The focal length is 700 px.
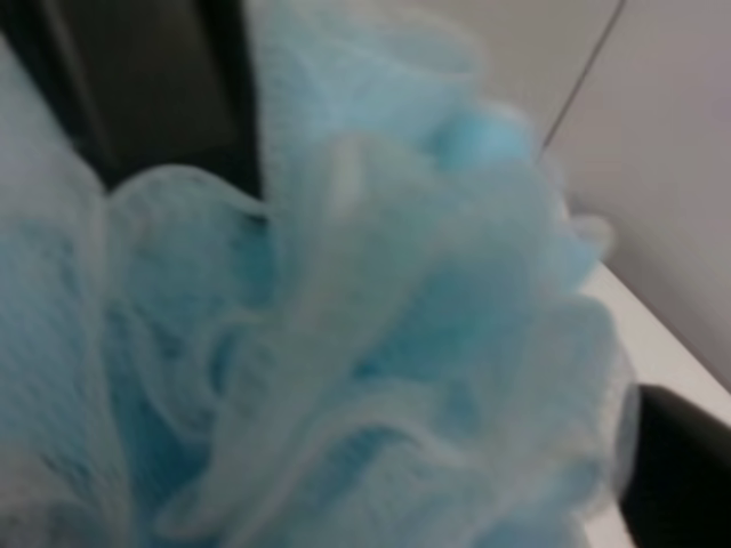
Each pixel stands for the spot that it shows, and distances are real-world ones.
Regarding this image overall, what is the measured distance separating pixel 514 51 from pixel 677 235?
0.215m

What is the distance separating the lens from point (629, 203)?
1.900 feet

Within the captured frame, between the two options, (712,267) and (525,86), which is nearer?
(712,267)

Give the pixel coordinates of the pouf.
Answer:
(344,344)

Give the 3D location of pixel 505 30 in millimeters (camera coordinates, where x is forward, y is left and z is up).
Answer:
(609, -115, 223)

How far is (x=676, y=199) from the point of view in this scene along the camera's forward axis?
55.7cm

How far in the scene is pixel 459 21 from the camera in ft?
2.006

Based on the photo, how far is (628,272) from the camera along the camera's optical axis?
0.575 meters

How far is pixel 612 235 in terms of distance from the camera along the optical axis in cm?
56.7

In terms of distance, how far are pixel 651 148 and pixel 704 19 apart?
0.104m

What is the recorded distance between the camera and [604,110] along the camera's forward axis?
23.07 inches

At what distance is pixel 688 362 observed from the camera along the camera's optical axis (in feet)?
1.623

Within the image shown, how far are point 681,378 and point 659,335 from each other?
37 millimetres

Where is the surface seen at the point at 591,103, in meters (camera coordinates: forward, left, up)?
(0.595, -0.184, 0.156)

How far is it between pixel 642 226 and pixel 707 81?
119 millimetres

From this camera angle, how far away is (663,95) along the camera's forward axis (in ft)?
1.782

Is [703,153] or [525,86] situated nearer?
[703,153]
